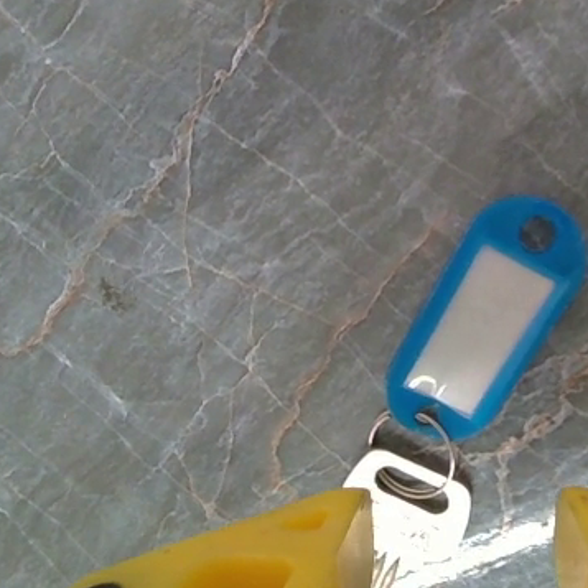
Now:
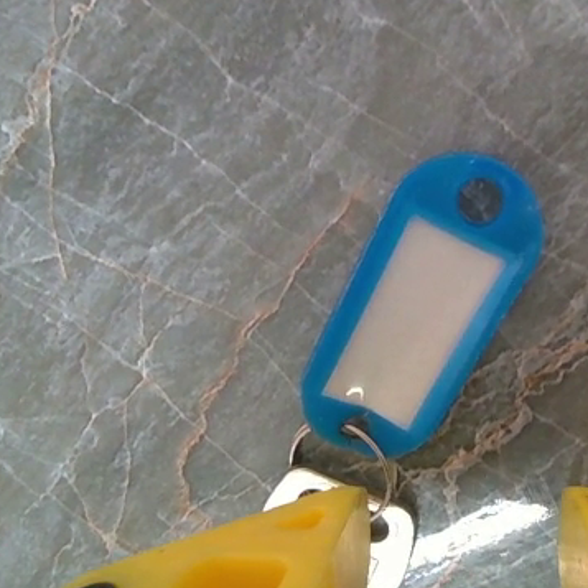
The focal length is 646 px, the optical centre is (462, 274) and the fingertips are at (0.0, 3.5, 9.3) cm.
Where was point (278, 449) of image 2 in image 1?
[359, 434]
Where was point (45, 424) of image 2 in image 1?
[162, 407]
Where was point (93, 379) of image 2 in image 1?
[206, 371]
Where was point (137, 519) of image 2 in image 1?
[234, 491]
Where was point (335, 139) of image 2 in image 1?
[421, 181]
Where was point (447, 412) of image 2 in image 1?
[501, 405]
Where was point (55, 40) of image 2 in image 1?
[199, 97]
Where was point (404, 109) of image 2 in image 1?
[477, 160]
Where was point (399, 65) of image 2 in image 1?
[475, 125]
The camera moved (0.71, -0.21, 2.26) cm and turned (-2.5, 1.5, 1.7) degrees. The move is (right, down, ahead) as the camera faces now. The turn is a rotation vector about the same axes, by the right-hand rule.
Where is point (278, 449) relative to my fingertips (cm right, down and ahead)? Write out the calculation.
Match in image 1: (359, 434)
Lens distortion: small
With the camera's turn undone = (359, 434) rotated by (2.5, -1.5, -1.7) degrees = (347, 408)
Shift in x = 347 - 278 = 69 px
Pixels from centre = 347 - 462 = -115 px
Depth = (focal length · move right - pixels from centre · move ahead) / shift = (646 · 0.71 - (-115) · 2.26) / 69 = (458.66 - (-259.9)) / 69 = 718.56 / 69 = 10.4 cm
Right of the camera = (x - centre x) · depth / focal length = (278 - 462) · 10.4 / 646 = -3.0 cm
Down from the camera = (y - centre y) · depth / focal length = (449 - 274) · 10.4 / 646 = 2.8 cm
From the fingertips = (right, down, depth) - fingertips = (-3.0, 2.8, 10.4) - (0.0, 3.5, 9.3) = (-3.0, -0.7, 1.1) cm
Is that point where the fingertips would close? maybe
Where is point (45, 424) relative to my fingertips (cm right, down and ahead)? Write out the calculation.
Match in image 1: (162, 407)
Lens distortion: small
With the camera's turn undone = (162, 407) rotated by (2.5, -1.5, -1.7) degrees = (147, 388)
Shift in x = 147 - 45 = 102 px
Pixels from centre = 147 - 462 = -315 px
Depth = (focal length · move right - pixels from centre · move ahead) / shift = (646 · 0.71 - (-315) · 2.26) / 102 = (458.66 - (-711.9)) / 102 = 1170.56 / 102 = 11.5 cm
Right of the camera = (x - centre x) · depth / focal length = (45 - 462) · 11.5 / 646 = -7.4 cm
Down from the camera = (y - centre y) · depth / focal length = (424 - 274) · 11.5 / 646 = 2.7 cm
From the fingertips = (right, down, depth) - fingertips = (-7.4, 2.7, 11.5) - (0.0, 3.5, 9.3) = (-7.4, -0.8, 2.2) cm
Is that point where the fingertips would close? no
